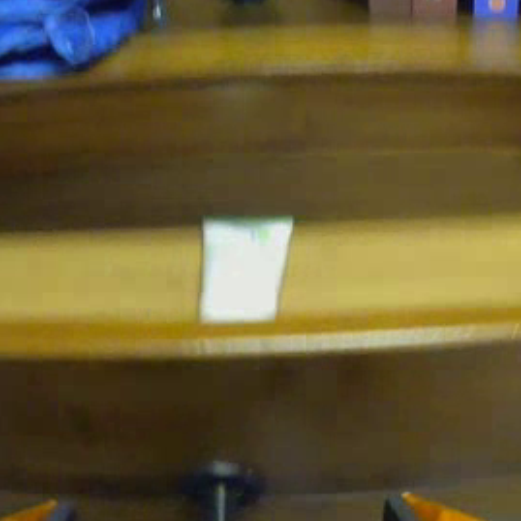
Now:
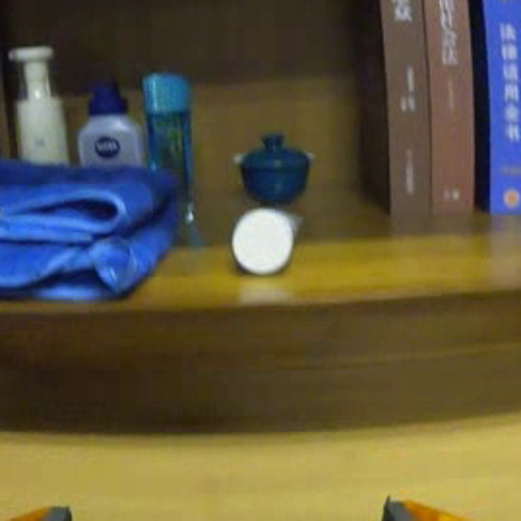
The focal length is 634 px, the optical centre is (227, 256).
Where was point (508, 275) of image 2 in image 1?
[493, 60]
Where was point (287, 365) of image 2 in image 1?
[259, 163]
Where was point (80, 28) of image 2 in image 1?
out of view
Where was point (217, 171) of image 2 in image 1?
out of view
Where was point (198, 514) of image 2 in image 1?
[165, 306]
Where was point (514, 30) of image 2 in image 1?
out of view
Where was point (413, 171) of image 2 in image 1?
out of view
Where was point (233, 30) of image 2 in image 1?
out of view
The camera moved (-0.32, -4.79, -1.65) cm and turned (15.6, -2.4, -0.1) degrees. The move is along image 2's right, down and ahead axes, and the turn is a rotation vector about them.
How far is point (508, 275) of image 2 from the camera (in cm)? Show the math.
In image 1: (493, 60)
Lens distortion: too large to triangulate
Estimated depth ≈ 35.3 cm
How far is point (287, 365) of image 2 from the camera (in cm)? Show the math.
In image 1: (259, 163)
Lens distortion: too large to triangulate
Estimated depth ≈ 49.3 cm
